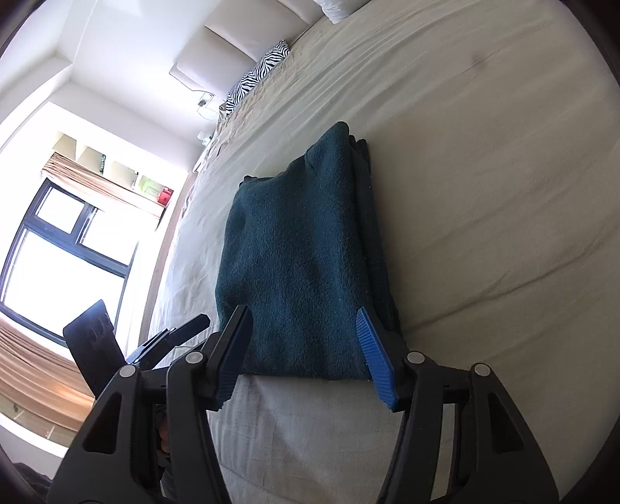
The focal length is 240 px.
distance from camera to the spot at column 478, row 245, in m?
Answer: ~0.128 metres
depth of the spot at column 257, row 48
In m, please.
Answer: ~1.189 metres
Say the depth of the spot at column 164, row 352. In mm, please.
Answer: ~215 millimetres
